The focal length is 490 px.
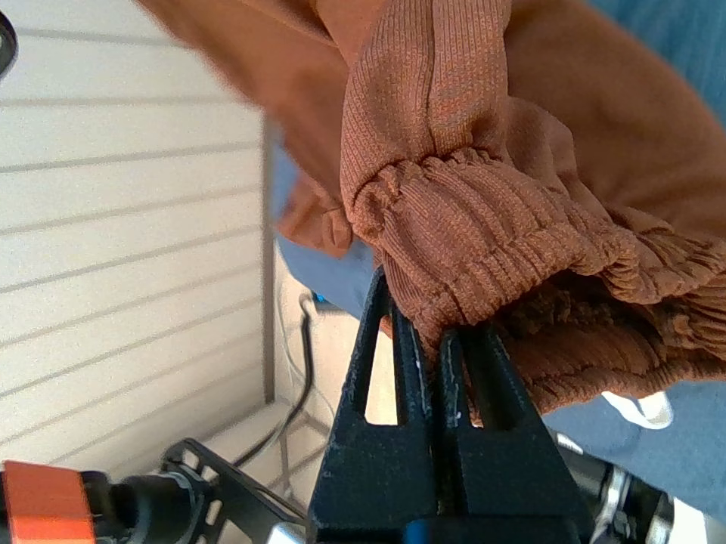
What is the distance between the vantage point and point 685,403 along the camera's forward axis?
0.307m

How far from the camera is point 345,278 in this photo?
54.4cm

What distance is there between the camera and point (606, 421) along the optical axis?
0.368m

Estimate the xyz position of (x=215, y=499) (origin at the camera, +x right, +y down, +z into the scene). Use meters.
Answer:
(-0.192, 0.298, 0.639)

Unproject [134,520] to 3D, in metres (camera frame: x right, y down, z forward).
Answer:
(-0.272, 0.296, 0.582)

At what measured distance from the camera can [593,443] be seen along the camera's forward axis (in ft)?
1.278

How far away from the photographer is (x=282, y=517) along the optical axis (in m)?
0.561

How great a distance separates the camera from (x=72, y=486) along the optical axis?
0.552 meters

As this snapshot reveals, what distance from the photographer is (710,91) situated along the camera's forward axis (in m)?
0.238

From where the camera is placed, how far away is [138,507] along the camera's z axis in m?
0.589

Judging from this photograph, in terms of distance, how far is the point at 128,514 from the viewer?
0.585 metres

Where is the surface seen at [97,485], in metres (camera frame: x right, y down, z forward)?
(-0.310, 0.250, 0.573)
